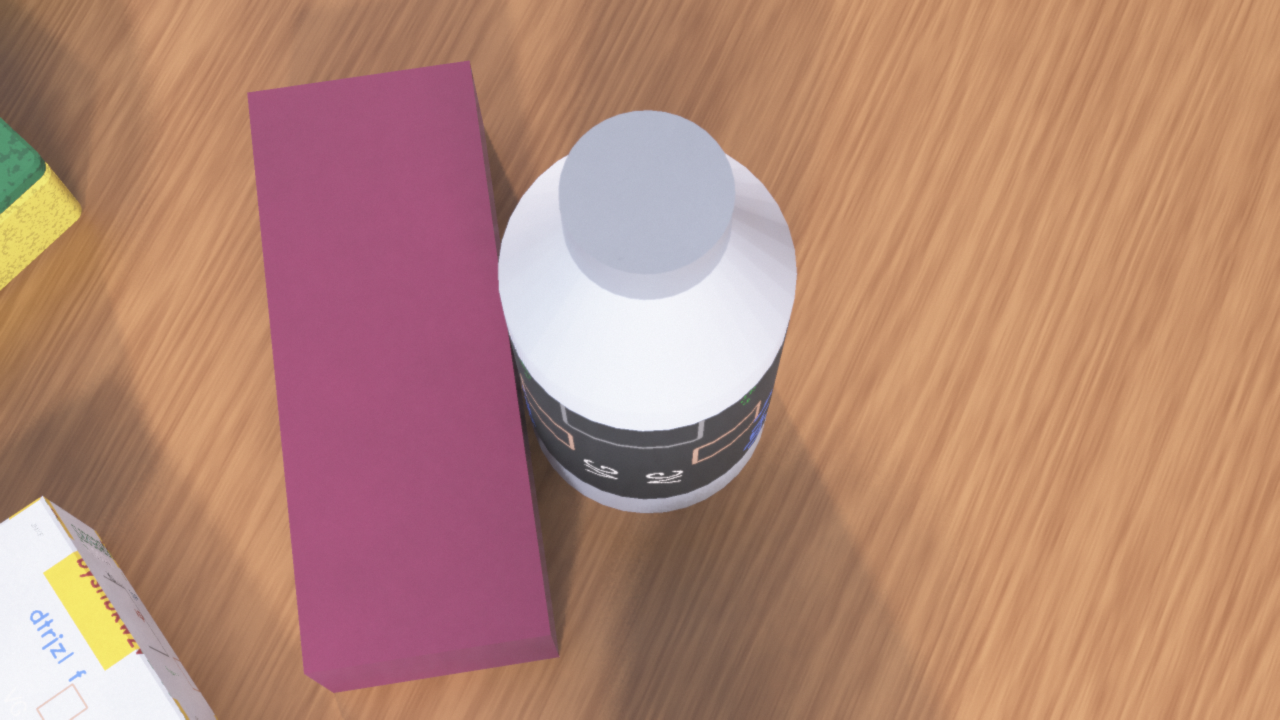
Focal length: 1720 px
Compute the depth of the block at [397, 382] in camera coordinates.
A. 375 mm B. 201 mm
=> A. 375 mm
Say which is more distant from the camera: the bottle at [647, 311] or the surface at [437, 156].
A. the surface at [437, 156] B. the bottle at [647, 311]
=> A. the surface at [437, 156]
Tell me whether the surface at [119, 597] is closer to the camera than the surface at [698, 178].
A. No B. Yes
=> A. No
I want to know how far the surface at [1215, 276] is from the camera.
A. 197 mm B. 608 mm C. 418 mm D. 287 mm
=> C. 418 mm
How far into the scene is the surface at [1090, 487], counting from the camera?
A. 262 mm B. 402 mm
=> B. 402 mm
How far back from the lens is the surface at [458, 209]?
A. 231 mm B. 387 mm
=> B. 387 mm
